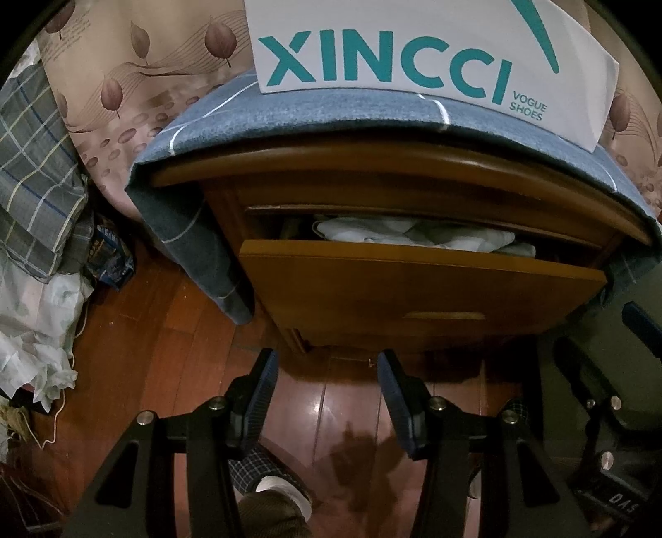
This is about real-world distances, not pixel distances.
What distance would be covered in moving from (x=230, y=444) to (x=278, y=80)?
0.624ft

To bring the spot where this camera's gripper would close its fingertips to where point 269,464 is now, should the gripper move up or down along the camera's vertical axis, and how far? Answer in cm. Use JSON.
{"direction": "down", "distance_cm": 29.2}

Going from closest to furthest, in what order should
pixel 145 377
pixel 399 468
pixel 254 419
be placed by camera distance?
pixel 254 419, pixel 399 468, pixel 145 377

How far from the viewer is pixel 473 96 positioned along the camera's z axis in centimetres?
11.4

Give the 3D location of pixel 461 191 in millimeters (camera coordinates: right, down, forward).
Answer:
(95, -66, 153)

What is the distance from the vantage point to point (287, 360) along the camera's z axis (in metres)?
0.535

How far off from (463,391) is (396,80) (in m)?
0.562

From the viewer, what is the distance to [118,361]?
0.536 meters

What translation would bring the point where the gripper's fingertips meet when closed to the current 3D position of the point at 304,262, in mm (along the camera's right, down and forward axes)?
(-17, -52, 59)

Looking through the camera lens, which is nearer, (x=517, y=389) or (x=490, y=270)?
(x=490, y=270)

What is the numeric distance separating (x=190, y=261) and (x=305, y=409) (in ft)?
1.277

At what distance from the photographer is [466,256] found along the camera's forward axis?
0.171 m

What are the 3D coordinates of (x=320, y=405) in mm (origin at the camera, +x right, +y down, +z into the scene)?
(-14, 247, 481)

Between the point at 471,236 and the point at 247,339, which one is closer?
the point at 471,236

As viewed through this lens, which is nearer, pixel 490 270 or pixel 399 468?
pixel 490 270

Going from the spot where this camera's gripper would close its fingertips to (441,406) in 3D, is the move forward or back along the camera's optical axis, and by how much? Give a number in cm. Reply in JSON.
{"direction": "back", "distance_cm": 6.2}

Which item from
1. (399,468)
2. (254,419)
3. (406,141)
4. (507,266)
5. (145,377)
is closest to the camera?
(254,419)

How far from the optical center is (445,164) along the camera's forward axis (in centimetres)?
10.7

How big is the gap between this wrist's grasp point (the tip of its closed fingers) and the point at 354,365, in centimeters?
41.8

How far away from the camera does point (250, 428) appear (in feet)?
0.227

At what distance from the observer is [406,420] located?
2.77 inches

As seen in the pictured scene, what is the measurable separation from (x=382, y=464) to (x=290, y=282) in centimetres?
43.3

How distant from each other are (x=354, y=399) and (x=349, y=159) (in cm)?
47.6

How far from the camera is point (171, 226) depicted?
0.572 ft

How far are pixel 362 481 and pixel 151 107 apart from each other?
2.842ft

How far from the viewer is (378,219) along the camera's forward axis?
22.5 centimetres

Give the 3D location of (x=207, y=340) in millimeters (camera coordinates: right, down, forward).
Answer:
(-296, 136, 566)
